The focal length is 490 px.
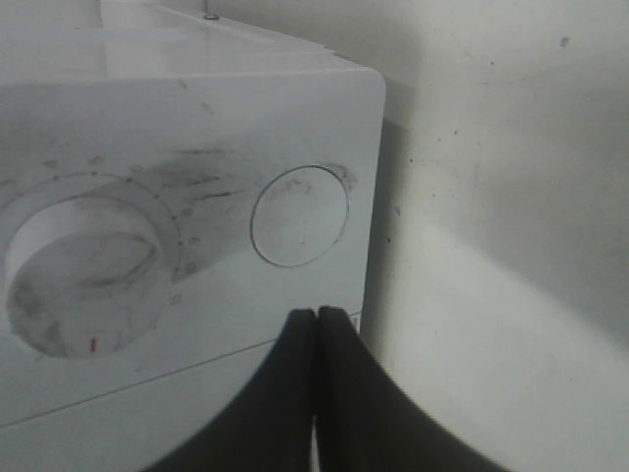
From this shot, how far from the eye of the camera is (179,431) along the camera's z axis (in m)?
0.17

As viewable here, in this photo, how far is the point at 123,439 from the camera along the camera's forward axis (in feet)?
0.52

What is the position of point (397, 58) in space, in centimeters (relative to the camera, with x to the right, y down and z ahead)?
(3.0, -5.7, 17.6)

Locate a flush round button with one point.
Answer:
[300, 217]

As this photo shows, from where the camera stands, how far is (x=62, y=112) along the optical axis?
4.50 inches

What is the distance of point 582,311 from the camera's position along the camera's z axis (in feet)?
0.42

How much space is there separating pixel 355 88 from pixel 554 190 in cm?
6.3

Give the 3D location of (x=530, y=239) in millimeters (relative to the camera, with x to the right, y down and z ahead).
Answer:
(60, 6, 138)

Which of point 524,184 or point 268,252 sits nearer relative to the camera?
point 524,184

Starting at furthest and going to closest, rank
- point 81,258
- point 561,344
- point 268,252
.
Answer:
point 268,252 → point 561,344 → point 81,258

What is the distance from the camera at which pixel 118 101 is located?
119 millimetres

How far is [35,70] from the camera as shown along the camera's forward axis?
0.12 meters

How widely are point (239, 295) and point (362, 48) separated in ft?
0.35

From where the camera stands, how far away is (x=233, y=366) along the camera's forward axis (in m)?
0.17

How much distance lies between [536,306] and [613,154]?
4.8 centimetres

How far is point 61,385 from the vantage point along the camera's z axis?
0.14 meters

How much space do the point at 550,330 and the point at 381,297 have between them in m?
0.08
